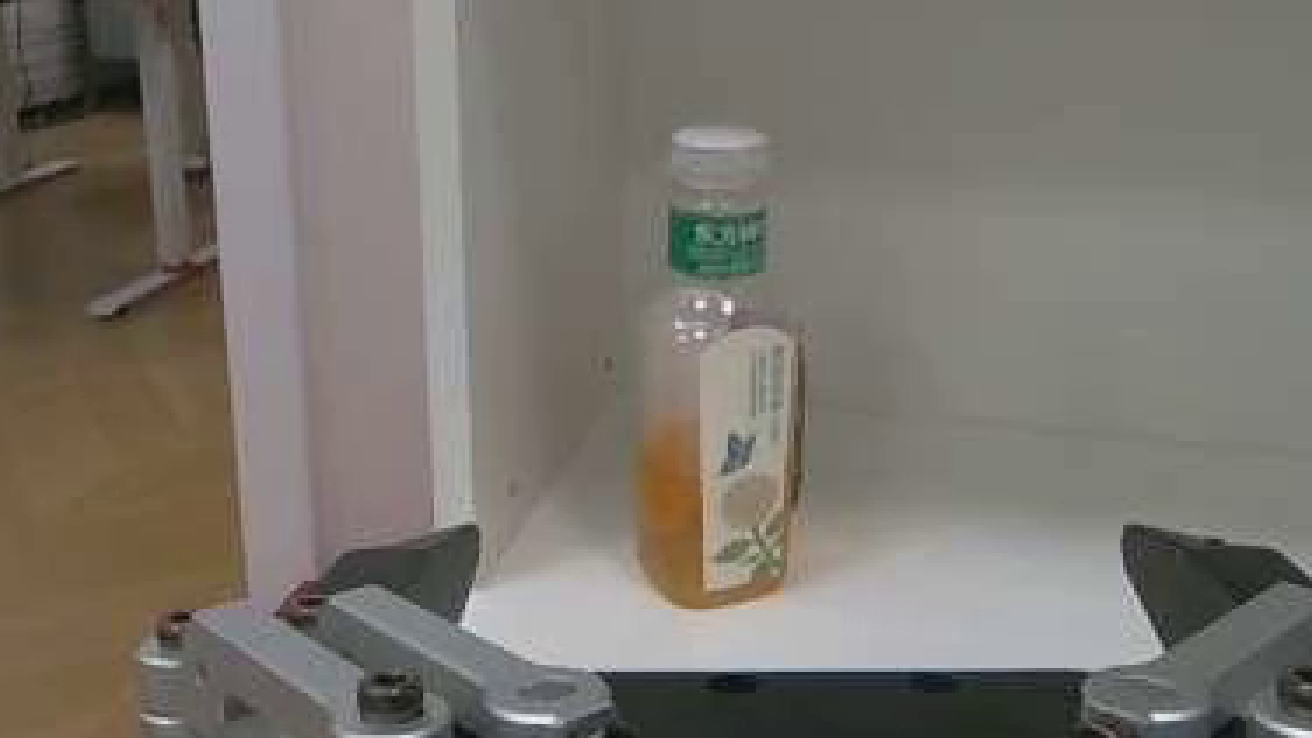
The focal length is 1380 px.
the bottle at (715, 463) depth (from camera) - 57.3 centimetres
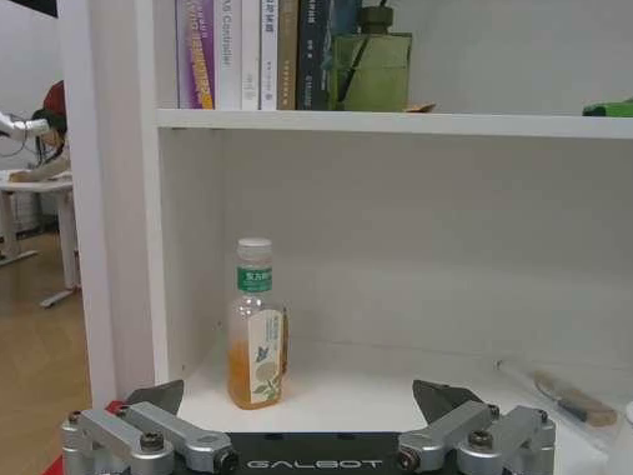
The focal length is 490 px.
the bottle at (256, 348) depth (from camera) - 57.2 centimetres
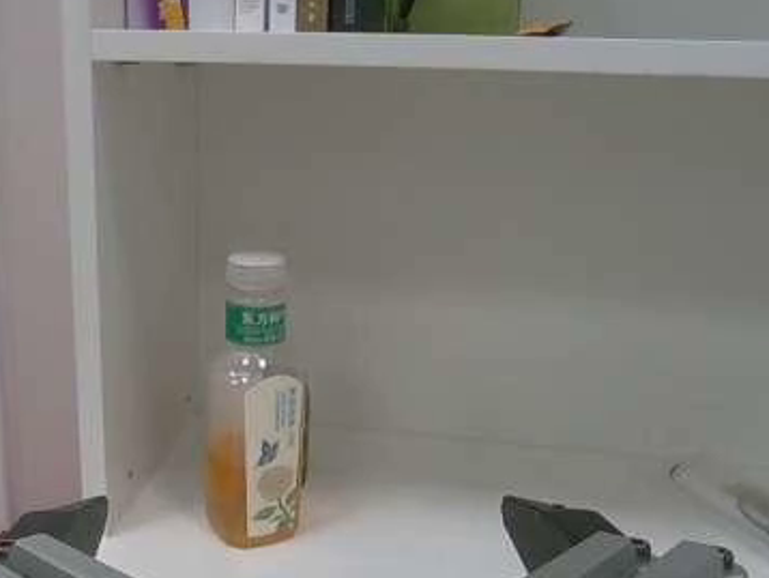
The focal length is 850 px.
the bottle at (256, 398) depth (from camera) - 56.1 centimetres
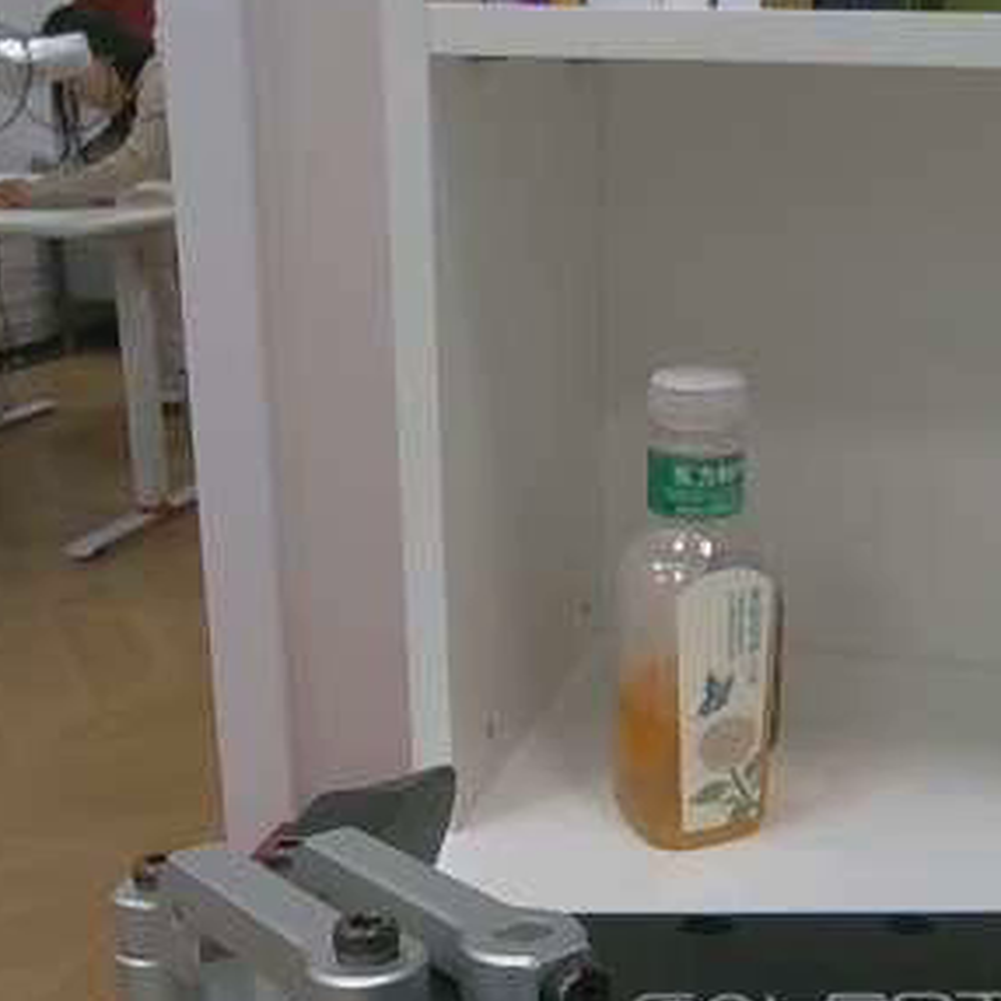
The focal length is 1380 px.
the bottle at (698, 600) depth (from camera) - 56.1 centimetres
